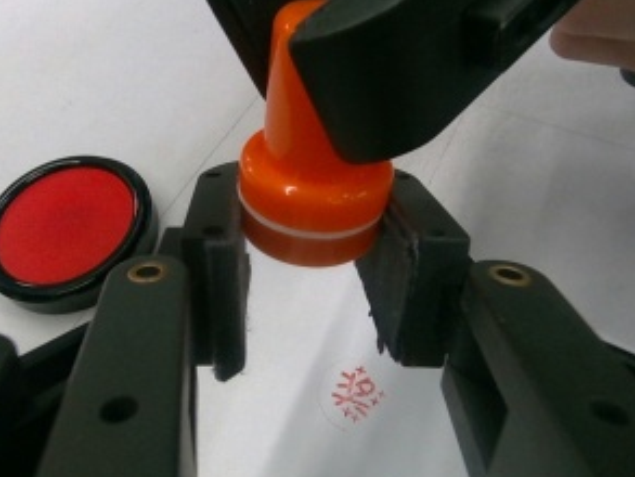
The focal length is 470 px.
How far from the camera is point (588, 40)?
143 millimetres

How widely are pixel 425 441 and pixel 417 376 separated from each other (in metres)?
0.020

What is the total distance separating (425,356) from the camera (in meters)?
0.091

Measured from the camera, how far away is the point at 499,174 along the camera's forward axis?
204 millimetres

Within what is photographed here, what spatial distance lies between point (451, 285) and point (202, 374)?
10.2 cm

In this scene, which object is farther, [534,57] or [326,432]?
[534,57]

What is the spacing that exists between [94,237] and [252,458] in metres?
0.099

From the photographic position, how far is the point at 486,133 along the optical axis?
0.217 m

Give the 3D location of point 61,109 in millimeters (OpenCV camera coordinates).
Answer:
(-130, -66, 228)

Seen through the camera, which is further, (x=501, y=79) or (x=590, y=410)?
(x=501, y=79)

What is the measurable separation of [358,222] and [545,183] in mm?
144

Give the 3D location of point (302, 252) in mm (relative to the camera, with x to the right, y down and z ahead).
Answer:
(-3, 3, 89)

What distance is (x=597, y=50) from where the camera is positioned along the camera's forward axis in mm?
145

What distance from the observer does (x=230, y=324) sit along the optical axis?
0.079 metres

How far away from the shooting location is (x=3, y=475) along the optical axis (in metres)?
0.052

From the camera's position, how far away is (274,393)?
15.3 cm

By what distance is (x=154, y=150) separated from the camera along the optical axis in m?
0.212

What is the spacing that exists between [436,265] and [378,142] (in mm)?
26

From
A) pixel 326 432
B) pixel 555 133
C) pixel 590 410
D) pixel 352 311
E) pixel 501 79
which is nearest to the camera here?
pixel 590 410

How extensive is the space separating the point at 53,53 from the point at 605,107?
0.931 feet

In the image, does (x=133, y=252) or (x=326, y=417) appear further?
(x=133, y=252)

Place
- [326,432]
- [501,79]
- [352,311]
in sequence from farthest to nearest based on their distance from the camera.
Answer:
[501,79] → [352,311] → [326,432]

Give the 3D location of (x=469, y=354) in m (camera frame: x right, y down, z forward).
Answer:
(0.025, 0.020, 0.082)
